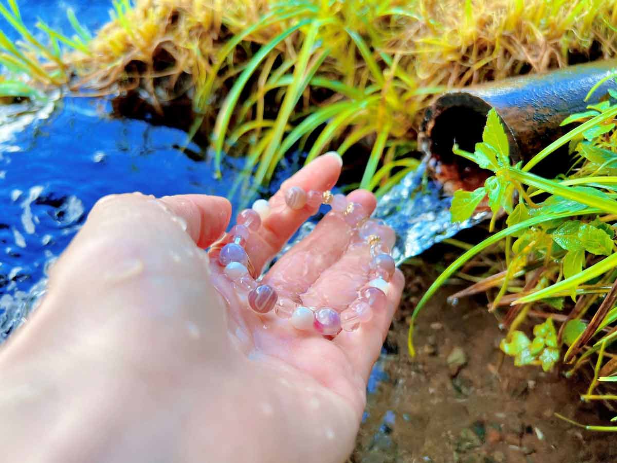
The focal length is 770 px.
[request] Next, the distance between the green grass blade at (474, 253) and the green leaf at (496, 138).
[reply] 3.2 in.
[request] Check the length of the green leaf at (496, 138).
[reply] 1.3 in.
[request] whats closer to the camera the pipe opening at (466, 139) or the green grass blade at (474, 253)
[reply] The green grass blade.
